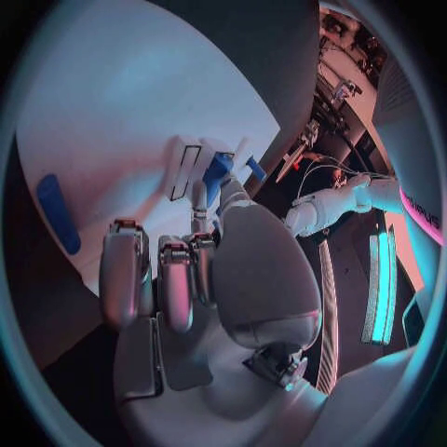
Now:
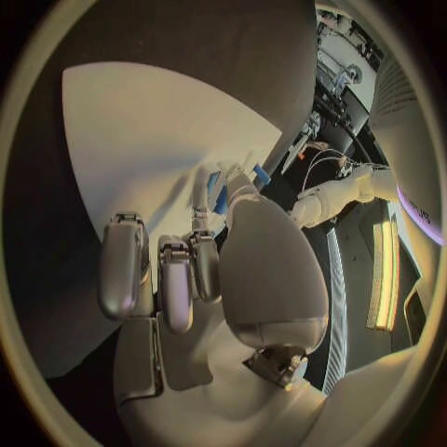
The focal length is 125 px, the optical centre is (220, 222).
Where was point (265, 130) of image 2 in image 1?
[265, 119]
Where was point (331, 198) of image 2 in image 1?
[327, 207]
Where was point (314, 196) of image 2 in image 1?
[309, 203]
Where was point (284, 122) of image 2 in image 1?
[283, 117]
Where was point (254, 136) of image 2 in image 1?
[251, 119]
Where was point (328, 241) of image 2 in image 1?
[320, 252]
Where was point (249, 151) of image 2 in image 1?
[243, 137]
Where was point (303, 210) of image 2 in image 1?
[297, 218]
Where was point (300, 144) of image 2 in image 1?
[295, 154]
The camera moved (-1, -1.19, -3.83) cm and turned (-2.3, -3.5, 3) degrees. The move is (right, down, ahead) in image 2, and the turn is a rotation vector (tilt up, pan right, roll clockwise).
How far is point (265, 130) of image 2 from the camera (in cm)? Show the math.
Same point in image 1: (265, 119)
Lens distortion: too large to triangulate
Depth ≈ 19.9 cm
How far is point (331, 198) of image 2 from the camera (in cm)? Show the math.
Same point in image 1: (327, 207)
Lens distortion: too large to triangulate
Depth ≈ 37.2 cm
